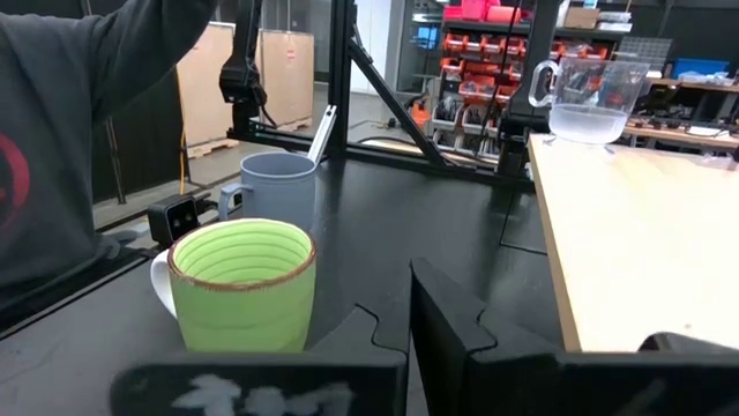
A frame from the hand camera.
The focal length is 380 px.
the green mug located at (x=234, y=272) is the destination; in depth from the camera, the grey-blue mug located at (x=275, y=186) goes closer
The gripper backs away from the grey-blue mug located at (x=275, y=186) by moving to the right.
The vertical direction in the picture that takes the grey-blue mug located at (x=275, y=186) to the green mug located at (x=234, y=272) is down.
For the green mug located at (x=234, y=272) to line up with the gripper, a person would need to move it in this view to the right.
